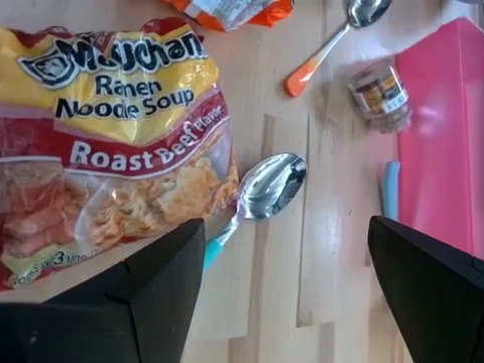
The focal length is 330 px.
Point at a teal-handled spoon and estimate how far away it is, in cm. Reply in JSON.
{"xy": [271, 188], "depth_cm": 22.2}
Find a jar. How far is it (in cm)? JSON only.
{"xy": [378, 93], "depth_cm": 27.7}
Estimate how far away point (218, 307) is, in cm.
21.0
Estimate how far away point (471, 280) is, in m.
0.067
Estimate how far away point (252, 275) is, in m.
0.227
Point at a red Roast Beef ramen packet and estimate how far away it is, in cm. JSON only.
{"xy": [104, 150], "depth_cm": 13.7}
